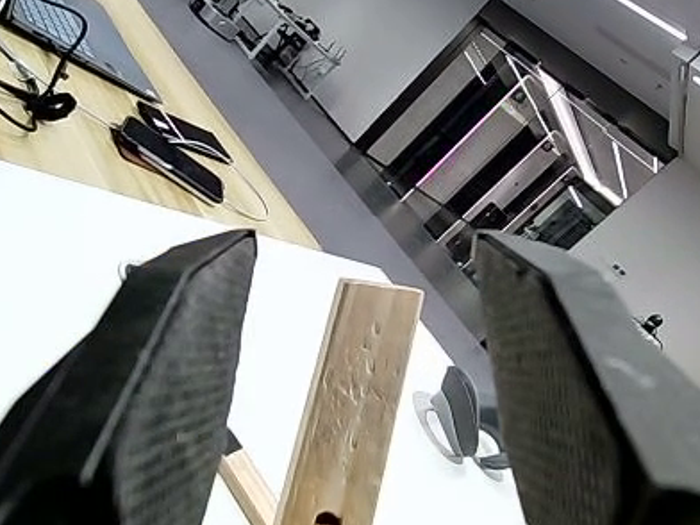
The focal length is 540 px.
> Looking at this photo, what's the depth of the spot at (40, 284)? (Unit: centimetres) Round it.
40 cm
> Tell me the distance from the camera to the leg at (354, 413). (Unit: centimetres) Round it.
14 cm
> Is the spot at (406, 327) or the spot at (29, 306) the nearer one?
the spot at (406, 327)
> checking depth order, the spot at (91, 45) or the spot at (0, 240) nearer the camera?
the spot at (0, 240)
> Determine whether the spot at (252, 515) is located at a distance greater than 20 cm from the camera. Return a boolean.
true
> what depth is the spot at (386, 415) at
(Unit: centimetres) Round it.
15 cm
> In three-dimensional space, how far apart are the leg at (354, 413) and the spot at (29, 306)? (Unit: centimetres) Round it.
32 cm
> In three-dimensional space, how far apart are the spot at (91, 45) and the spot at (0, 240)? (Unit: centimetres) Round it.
54 cm
